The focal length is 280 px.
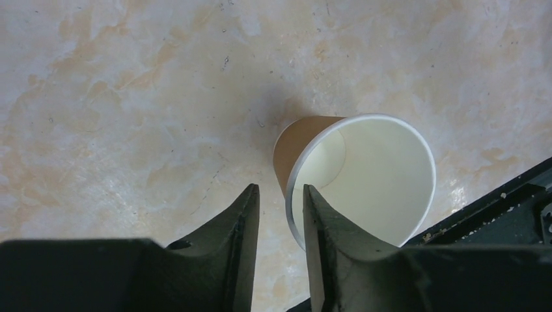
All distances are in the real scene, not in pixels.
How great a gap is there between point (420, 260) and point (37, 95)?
23.1 centimetres

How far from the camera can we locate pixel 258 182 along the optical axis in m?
0.231

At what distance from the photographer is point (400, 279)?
0.037 meters

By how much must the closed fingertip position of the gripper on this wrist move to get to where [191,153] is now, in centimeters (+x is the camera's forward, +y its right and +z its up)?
(6.2, -6.7, 2.1)

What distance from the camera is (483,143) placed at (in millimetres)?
279

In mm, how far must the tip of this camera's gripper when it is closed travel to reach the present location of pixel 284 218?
103

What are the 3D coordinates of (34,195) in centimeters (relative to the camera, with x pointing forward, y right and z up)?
(19.3, -17.1, -2.7)

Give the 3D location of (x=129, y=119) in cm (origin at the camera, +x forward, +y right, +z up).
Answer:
(19.5, -10.6, 2.5)

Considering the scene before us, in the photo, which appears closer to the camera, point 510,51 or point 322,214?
point 322,214

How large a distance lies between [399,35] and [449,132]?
106 mm

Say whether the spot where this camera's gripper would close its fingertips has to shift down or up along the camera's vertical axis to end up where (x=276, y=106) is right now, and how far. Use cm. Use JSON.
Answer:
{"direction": "up", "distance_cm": 5.7}

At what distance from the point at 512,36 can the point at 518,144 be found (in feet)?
0.365

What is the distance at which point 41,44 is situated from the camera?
172 millimetres

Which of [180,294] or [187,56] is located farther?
[187,56]

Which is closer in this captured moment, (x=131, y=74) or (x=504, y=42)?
(x=131, y=74)

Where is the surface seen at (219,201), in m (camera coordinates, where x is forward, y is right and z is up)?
(0.227, -0.049, -0.037)

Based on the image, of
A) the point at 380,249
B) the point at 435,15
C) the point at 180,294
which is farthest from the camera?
the point at 435,15

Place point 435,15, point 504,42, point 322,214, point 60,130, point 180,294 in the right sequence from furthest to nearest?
point 504,42, point 435,15, point 60,130, point 322,214, point 180,294

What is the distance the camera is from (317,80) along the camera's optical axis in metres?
0.221

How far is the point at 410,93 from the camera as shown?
24.4 centimetres

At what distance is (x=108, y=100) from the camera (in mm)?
189

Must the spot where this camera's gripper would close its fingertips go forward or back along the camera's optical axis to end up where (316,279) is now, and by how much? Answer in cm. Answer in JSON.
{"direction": "back", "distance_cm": 5.7}

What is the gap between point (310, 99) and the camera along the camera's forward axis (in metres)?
0.223

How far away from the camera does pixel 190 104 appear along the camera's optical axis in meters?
0.202

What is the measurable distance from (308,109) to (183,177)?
11.1cm

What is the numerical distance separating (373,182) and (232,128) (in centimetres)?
11.1

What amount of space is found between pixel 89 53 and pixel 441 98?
0.279m
